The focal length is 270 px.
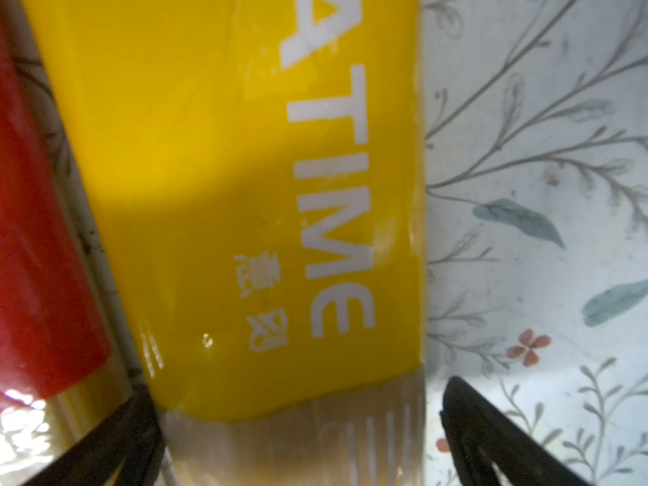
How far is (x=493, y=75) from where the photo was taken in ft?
0.26

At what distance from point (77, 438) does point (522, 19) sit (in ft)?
0.54

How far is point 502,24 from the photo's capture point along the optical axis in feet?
0.25

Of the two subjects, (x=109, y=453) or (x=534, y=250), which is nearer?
(x=109, y=453)

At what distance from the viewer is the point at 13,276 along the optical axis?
0.210ft

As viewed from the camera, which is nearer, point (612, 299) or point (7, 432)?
point (7, 432)

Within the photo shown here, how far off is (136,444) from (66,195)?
0.07m

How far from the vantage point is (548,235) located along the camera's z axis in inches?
3.66

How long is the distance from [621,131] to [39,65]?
0.17 meters

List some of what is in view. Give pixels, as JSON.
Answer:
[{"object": "end yellow bag", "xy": [249, 211]}]

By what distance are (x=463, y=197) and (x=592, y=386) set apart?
9.4 centimetres

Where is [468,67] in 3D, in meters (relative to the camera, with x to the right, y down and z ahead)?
(0.040, -0.046, 0.077)

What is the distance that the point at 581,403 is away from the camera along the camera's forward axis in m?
0.12

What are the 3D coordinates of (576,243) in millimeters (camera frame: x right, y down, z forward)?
(84, 0, 95)

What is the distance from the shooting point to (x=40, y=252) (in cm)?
6.8

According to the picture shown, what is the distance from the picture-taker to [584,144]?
86mm

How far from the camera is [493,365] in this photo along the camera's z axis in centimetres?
10.6

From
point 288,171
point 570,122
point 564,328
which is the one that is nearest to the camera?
point 288,171
